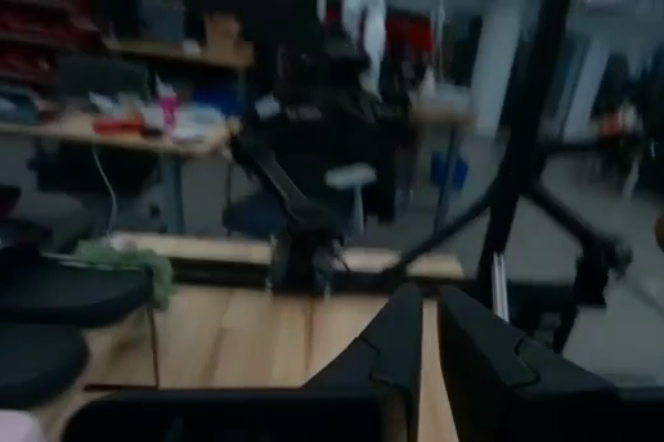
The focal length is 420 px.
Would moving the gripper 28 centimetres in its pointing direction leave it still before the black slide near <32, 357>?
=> no
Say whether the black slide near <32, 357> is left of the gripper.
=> yes
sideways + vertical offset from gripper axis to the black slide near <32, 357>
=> left by 29.6 centimetres, then down by 14.9 centimetres
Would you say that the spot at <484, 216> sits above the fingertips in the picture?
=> yes
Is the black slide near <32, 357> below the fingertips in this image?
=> yes
